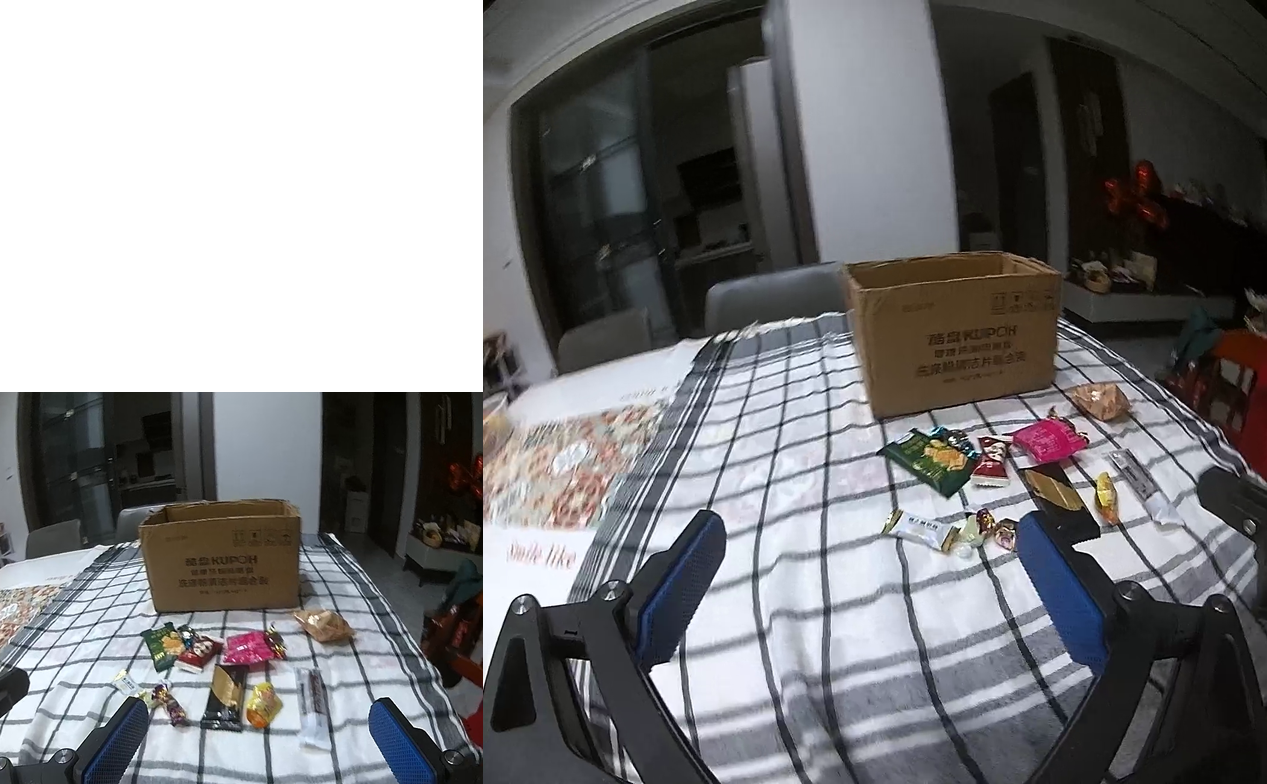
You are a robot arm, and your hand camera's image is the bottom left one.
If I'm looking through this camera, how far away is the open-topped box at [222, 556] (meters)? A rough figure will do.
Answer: 0.38 meters
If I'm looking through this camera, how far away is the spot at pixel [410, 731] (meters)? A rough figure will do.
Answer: 0.07 meters
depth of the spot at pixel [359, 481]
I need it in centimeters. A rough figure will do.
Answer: 327 centimeters
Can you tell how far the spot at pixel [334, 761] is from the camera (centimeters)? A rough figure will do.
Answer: 19 centimeters
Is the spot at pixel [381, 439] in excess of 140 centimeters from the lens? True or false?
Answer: true
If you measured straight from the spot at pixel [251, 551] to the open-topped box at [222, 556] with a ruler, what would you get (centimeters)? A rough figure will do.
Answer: 4 centimeters
